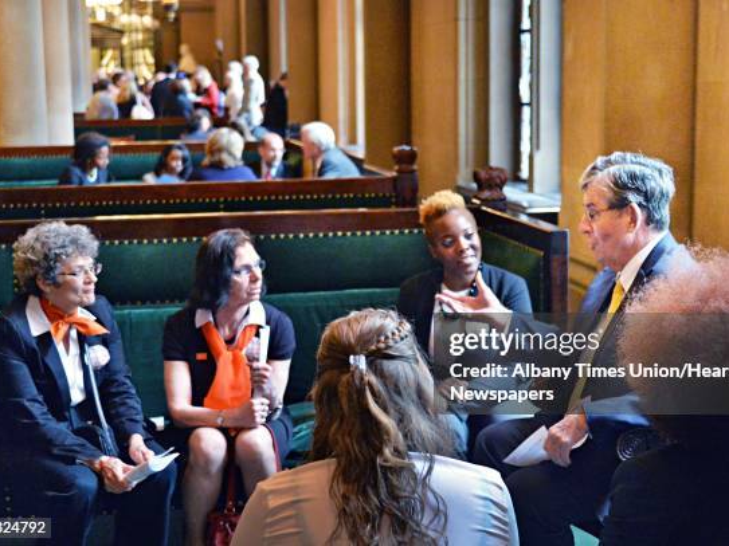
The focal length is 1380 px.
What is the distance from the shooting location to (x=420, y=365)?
2.37m

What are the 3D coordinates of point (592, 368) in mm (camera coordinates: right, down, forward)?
(554, 231, 3352)

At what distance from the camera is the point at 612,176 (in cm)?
374

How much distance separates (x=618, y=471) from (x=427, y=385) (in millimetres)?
366

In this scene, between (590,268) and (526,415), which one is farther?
(590,268)

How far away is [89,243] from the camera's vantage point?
165 inches

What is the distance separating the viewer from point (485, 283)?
454cm

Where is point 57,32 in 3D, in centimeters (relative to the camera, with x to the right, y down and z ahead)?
(-433, -338, 1942)

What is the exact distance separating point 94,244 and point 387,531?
2.20 meters

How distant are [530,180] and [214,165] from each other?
6.99 feet

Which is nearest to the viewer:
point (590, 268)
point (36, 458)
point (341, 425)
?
point (341, 425)

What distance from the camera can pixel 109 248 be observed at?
17.3 feet

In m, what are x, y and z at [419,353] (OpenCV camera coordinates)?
(0.10, 0.14, 2.40)

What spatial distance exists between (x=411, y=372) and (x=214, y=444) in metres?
1.88

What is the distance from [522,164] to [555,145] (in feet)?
3.20

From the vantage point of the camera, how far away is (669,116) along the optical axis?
6048 millimetres

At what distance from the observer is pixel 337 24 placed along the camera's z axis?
50.6ft

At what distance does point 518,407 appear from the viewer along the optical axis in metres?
3.61

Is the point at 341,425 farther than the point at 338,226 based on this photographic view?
No

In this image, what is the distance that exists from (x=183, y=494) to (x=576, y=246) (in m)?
3.66

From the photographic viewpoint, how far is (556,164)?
30.4 ft

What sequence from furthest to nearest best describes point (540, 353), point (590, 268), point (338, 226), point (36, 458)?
point (590, 268) → point (338, 226) → point (36, 458) → point (540, 353)

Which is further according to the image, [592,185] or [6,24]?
[6,24]
